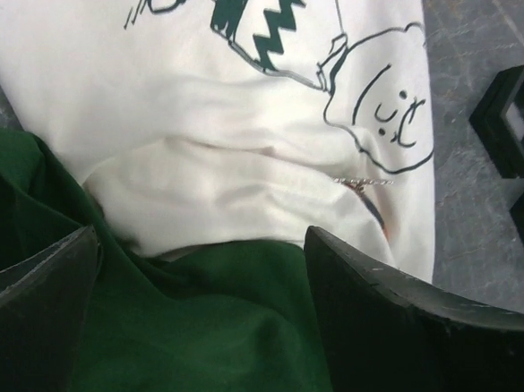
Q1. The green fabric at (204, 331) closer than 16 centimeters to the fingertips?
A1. Yes.

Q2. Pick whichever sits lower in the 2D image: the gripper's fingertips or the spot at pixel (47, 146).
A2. The gripper's fingertips.

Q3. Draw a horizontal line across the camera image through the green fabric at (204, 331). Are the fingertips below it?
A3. No.

